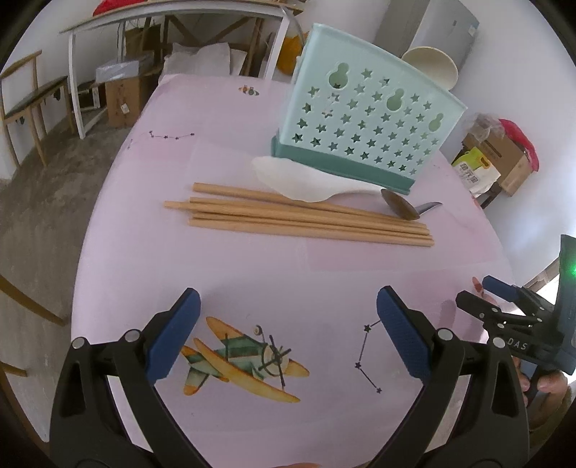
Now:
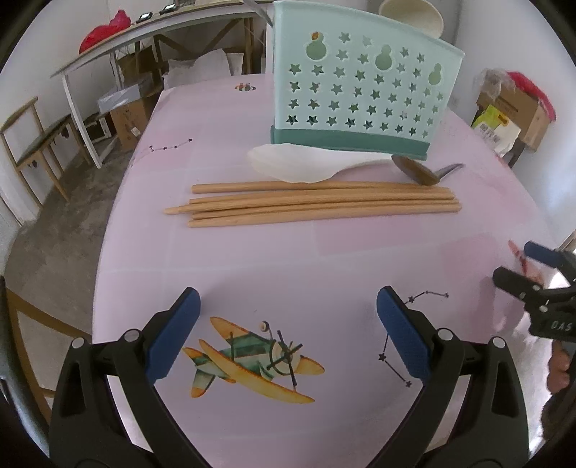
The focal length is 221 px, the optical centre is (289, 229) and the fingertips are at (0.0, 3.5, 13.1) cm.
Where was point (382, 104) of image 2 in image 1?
[382, 140]
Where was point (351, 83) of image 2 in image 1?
[359, 116]
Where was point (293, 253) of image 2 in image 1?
[287, 266]
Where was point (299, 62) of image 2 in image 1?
[319, 87]
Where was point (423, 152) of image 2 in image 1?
[407, 188]
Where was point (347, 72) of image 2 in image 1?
[360, 105]
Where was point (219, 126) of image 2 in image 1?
[221, 127]
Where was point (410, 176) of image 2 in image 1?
[393, 210]
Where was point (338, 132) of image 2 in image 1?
[336, 157]
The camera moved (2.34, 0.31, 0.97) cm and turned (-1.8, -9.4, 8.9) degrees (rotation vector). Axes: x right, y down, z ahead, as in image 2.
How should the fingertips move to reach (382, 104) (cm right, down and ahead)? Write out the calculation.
Same point in image 1: (382, 140)
Lens distortion: too large to triangulate
Depth ~ 16.8 cm
Right of the camera ~ 8.7 cm
Down from the camera ~ -11.6 cm
Offset = (right, down, depth) - fingertips = (8.7, -11.6, 16.8) - (0.0, 3.5, 13.1) = (8.7, -15.1, 3.7) cm
Between the fingers? no
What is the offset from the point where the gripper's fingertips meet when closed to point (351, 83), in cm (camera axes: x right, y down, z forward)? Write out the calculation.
Same point in image 1: (359, 116)
Lens distortion: too large to triangulate
Depth ~ 15.2 cm
Right of the camera ~ 5.3 cm
Down from the camera ~ -12.4 cm
Offset = (right, down, depth) - fingertips = (5.3, -12.4, 15.2) - (0.0, 3.5, 13.1) = (5.3, -15.9, 2.1) cm
Between the fingers? no
